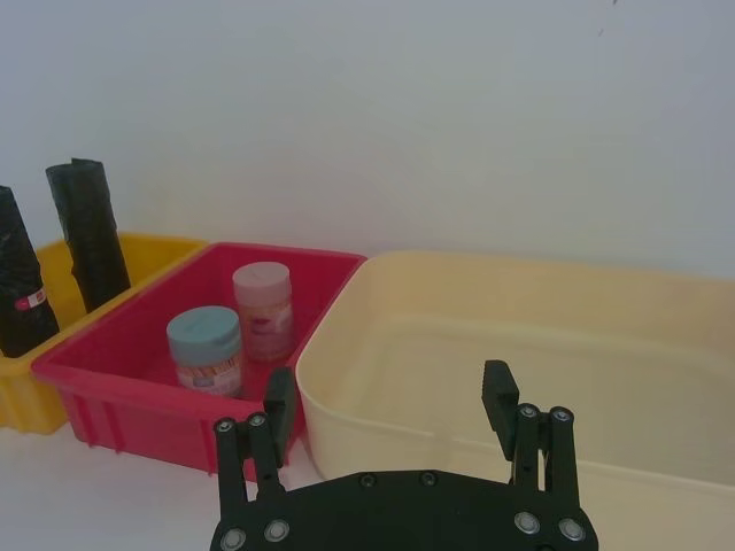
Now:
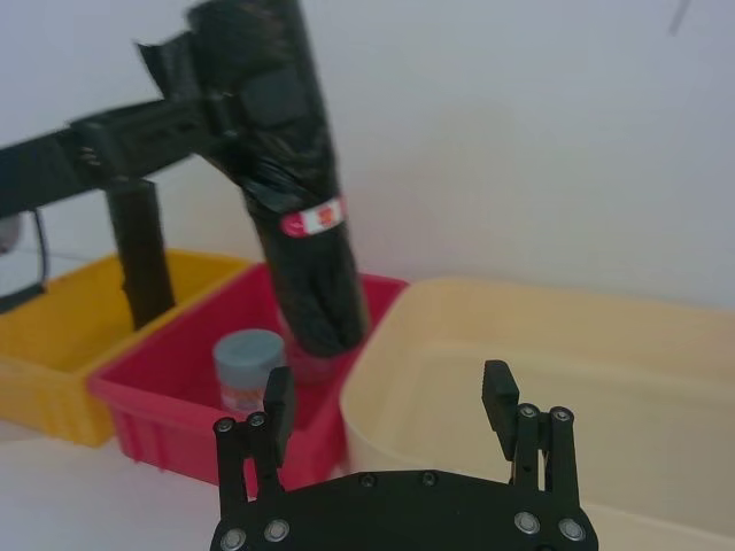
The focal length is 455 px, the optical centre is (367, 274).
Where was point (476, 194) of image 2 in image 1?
[430, 167]
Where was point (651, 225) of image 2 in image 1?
[598, 194]
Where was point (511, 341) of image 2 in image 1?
[468, 311]
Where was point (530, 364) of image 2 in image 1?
[486, 332]
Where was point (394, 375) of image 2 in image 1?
[354, 348]
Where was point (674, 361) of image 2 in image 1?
[620, 323]
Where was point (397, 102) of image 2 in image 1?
[350, 76]
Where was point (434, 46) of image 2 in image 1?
[384, 17]
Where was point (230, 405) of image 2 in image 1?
[186, 383]
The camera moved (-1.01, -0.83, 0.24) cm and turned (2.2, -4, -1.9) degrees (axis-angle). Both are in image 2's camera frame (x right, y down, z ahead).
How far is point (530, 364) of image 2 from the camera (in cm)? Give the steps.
In image 1: (486, 332)
Lens distortion: small
Corrected for the turn = (486, 332) rotated by (-2.2, 4, 1.9) degrees = (519, 356)
Parallax in x = 519 − 530 = -11 px
Pixels from centre = 519 − 367 = 152 px
Depth = (focal length × move right − pixels from centre × move ahead) ÷ parallax = (455 × (-1.01) − 152 × 0.24) ÷ (-11) = (-459.55 − 36.48) ÷ (-11) = -496.03 ÷ (-11) = 45.1 cm
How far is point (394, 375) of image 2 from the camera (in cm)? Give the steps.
In image 1: (354, 348)
Lens distortion: small
Corrected for the turn = (354, 348) rotated by (-2.2, 4, 1.9) degrees = (383, 366)
Parallax in x = 383 − 394 = -11 px
Pixels from centre = 383 − 367 = 16 px
Depth = (focal length × move right − pixels from centre × move ahead) ÷ parallax = (455 × (-1.01) − 16 × 0.24) ÷ (-11) = (-459.55 − 3.84) ÷ (-11) = -463.39 ÷ (-11) = 42.1 cm
